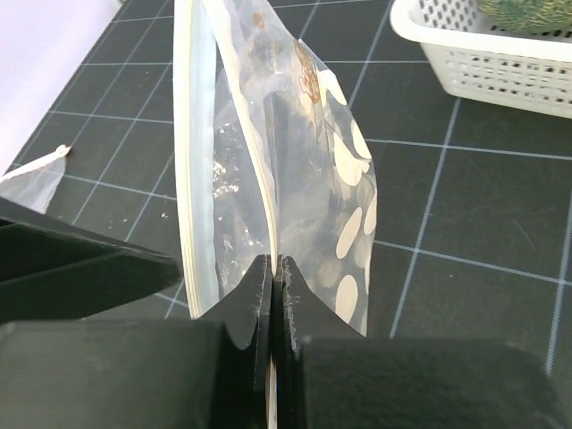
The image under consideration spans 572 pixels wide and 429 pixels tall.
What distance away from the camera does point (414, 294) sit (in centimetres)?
31.4

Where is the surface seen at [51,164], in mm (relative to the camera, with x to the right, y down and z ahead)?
(-351, -75, 579)

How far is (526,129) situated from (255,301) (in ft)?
1.138

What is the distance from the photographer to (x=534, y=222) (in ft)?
1.008

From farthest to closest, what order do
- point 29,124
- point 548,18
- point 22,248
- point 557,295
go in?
point 29,124
point 548,18
point 557,295
point 22,248

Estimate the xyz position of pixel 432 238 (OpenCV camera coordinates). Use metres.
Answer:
(0.123, 0.020, 0.330)

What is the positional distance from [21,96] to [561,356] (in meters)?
0.818

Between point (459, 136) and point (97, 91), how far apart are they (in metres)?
0.558

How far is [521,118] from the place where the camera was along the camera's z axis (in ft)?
1.154

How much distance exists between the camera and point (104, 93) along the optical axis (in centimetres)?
62.5

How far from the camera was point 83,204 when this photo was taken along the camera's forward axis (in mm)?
513

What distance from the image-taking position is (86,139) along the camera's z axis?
58.3cm

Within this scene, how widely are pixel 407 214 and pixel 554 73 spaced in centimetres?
14.7

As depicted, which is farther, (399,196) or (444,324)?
(399,196)

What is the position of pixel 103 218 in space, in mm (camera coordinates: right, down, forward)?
(-229, 5, 487)

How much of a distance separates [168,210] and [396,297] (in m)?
0.274

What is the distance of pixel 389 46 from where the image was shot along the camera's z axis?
17.78 inches

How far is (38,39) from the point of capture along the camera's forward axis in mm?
678

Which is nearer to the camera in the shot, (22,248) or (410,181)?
(22,248)

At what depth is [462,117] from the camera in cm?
37.4

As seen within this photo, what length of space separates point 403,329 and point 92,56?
699 mm

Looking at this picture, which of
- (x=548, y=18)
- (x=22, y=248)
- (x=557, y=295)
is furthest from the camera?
(x=548, y=18)

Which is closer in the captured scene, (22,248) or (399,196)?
(22,248)
